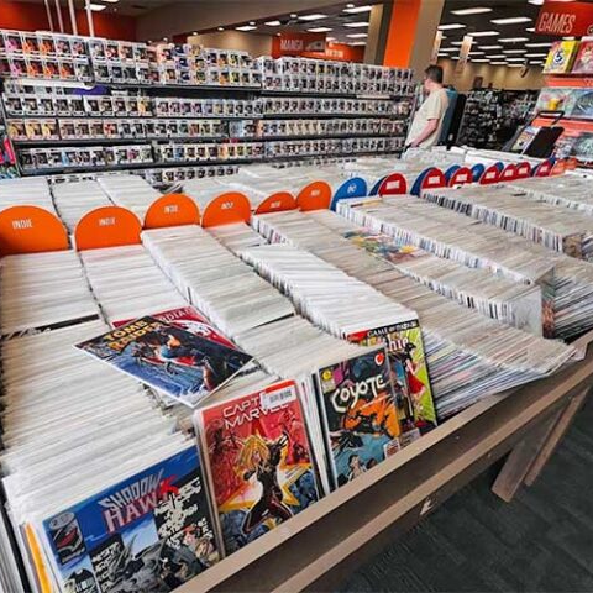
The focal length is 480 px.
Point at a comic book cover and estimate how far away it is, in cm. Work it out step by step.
Position in the image: (168, 358)
Endpoints: (77, 344), (239, 372)
Size in pixels = √((239 - 77)² + (372 - 344)²) = 164 px
True size ≈ 24.7 cm
Distance from the camera = focal length × true size / size in pixels = 480 × 24.7 / 164 = 72.3 cm
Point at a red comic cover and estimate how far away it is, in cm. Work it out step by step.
Position in the image: (257, 461)
Endpoints: (252, 540), (261, 389)
Size in pixels = √((261 - 252)² + (540 - 389)²) = 151 px
True size ≈ 21.4 cm
Distance from the camera = focal length × true size / size in pixels = 480 × 21.4 / 151 = 68.0 cm
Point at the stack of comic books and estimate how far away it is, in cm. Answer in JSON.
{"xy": [512, 260], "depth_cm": 108.7}
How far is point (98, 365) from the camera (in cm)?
71.4
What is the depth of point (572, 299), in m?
1.074
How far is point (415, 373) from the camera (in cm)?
83.3
